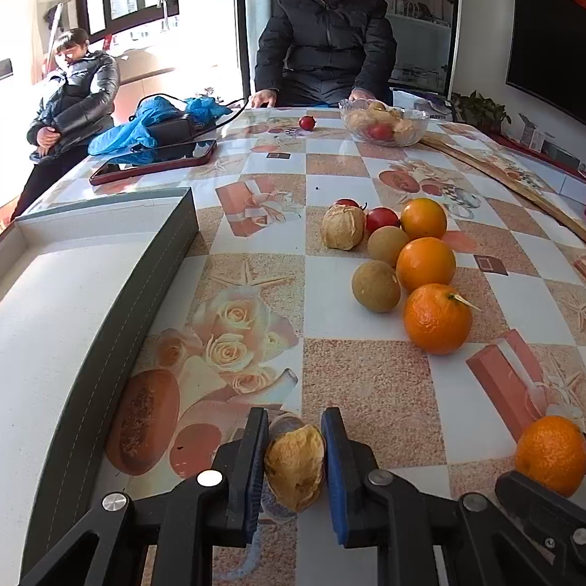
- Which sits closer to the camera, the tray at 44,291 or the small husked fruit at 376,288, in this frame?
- Pretty sure it's the small husked fruit.
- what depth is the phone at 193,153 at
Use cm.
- The camera is 31 centimetres from the phone at 193,153.
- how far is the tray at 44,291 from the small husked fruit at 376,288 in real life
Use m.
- Around 0.23 metres.
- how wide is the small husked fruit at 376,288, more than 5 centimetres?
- No.
